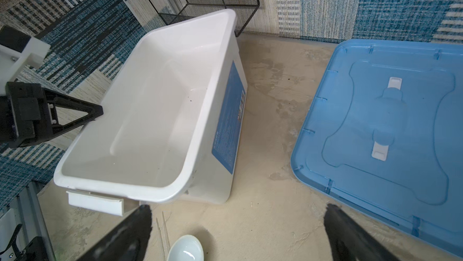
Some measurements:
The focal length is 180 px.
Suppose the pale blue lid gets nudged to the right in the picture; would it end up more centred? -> no
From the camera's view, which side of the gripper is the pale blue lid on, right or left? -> right
